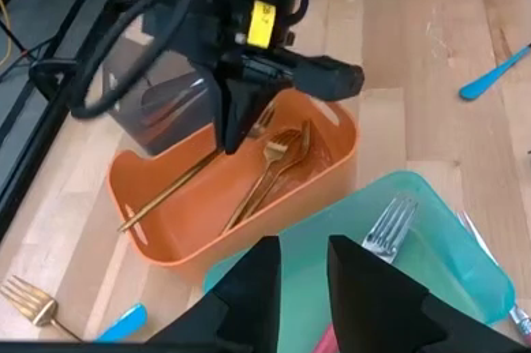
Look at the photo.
Q1. To get to the gold fork at 36,305, must the teal tray at 442,259 move right or left in the picture?
A1. Left

Q2. Assess: does a 0.4 metres forward motion of the gripper take the fingertips past the gold fork at 36,305?
A2. Yes

Q3. If the goal is to widen the gap to the gold fork at 36,305, should the gripper travel up or down in the image?
A3. Up

Q4. Will the fingertips go beyond the teal tray at 442,259 if the gripper is pushed forward 0.43 metres?
A4. Yes

